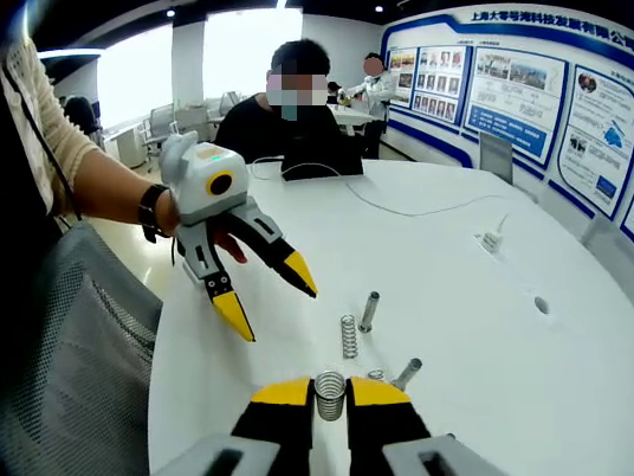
far object the surface at (299,187) vs the surface at (157,115)	The surface at (157,115)
depth to the surface at (234,59)	3.36 m
camera range to the surface at (434,76)	2.57 m
the surface at (468,159) distance to camera	2.35 m
foreground pick, the surface at (460,364) vs the surface at (505,320)	The surface at (460,364)
